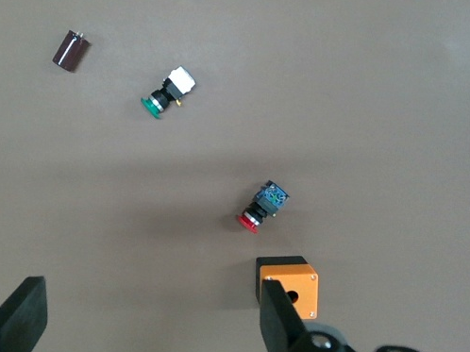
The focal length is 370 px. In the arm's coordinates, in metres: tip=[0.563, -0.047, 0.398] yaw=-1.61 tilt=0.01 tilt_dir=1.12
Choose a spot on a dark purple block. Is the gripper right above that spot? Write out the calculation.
Dark purple block: at (72, 49)
Where the gripper would land: (172, 163)
Offset right in the picture ~ -0.138 m
Offset up in the picture ~ 0.168 m
Picture right, in the arm's axes = (cos(yaw), sin(yaw)) = (cos(-1.61), sin(-1.61)) = (-0.039, -0.999)
Picture up, in the arm's axes = (-sin(yaw), cos(yaw)) = (0.999, -0.039)
Move = offset right * picture right + offset up * picture up = -0.138 * (-0.039, -0.999) + 0.168 * (0.999, -0.039) = (0.173, 0.131) m
Target = tip + move = (0.563, -0.047) + (0.173, 0.131) = (0.736, 0.084) m
Distance to move = sqrt(0.173**2 + 0.131**2) = 0.217 m
Lined up (within 0.02 m)? 0.217 >= 0.02, so no
